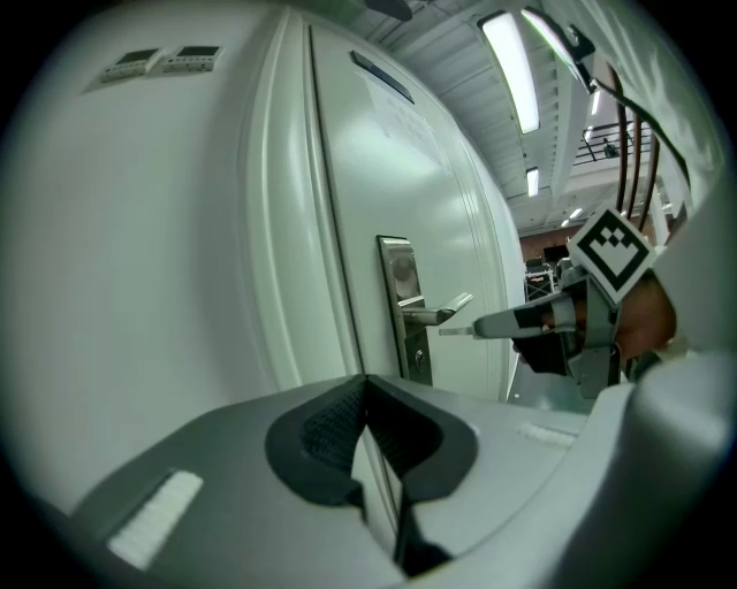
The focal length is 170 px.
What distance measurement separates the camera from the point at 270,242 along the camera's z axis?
133mm

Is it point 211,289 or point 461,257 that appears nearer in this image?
point 211,289

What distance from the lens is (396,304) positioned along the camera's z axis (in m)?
0.233

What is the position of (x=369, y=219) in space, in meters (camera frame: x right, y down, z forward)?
(0.001, -0.102, 0.228)

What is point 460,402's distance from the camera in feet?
0.216

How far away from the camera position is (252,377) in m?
0.118

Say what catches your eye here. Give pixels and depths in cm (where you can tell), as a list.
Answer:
- key (457, 331)
- lock plate (400, 287): 23.9 cm

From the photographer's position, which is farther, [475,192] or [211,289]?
[475,192]

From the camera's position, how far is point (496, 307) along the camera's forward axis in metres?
0.684

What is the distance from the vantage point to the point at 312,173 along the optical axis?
0.179 metres

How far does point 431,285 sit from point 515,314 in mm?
191

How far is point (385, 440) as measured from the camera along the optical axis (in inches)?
3.32

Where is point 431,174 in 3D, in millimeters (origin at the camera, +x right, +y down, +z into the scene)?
(164, -310, 388)

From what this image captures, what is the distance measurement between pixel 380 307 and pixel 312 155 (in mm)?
215

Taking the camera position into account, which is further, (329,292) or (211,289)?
(329,292)

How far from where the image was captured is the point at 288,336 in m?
0.138

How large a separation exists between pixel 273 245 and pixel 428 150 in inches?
21.34

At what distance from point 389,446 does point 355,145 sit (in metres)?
0.357
